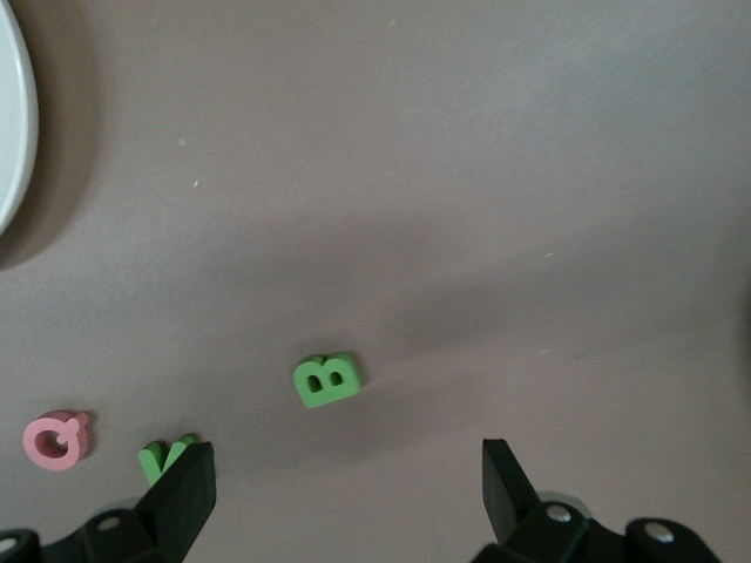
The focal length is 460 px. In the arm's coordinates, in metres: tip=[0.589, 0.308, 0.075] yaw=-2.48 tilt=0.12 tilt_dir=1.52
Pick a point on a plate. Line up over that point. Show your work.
Plate: pixel (19, 123)
Where the gripper would land: (367, 366)
Error right in the image ~ -0.159 m
Error up in the image ~ 0.123 m
Image right, in the arm's axes = (cos(yaw), sin(yaw)) = (cos(-2.48), sin(-2.48)) = (-0.789, -0.614)
Image up, in the arm's axes = (-sin(yaw), cos(yaw)) = (0.614, -0.789)
Move = error right * image right + error up * image up = -0.159 * (-0.789, -0.614) + 0.123 * (0.614, -0.789) = (0.201, 0.001) m
Target = tip + move = (0.589, 0.308) + (0.201, 0.001) = (0.790, 0.309) m
Length of the move = sqrt(0.201**2 + 0.001**2) = 0.201 m
Lined up already (within 0.02 m)? 0.201 >= 0.02, so no
